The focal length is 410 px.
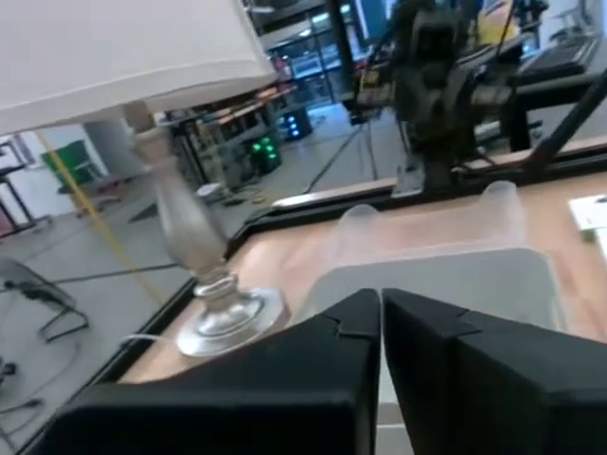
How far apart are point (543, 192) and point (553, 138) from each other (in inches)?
3.35

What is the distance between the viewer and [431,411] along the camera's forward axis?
73mm

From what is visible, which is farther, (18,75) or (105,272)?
(105,272)

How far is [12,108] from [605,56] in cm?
122.2

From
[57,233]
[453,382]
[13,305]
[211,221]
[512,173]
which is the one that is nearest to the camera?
[453,382]

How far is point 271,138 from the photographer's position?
5.411 m

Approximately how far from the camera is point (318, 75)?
534.2 cm

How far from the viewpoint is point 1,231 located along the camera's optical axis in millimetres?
5290

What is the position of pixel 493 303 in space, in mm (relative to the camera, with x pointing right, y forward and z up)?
(167, 346, -67)

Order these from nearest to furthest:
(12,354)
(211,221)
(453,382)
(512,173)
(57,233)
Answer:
(453,382) → (211,221) → (512,173) → (12,354) → (57,233)

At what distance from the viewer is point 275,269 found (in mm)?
639

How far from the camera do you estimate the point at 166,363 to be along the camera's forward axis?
489 mm

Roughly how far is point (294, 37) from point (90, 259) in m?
3.620

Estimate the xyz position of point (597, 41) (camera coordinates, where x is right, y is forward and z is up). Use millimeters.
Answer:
(845, 1105, 538)

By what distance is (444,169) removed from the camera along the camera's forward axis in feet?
2.131

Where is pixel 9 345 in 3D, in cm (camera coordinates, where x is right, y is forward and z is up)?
(-207.3, 304.1, -83.8)

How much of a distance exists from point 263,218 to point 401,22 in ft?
1.506

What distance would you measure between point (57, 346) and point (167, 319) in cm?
270.3

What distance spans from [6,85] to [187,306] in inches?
15.49

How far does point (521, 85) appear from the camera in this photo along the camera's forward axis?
0.973 metres

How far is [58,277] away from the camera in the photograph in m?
4.114

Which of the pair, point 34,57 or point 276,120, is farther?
point 276,120
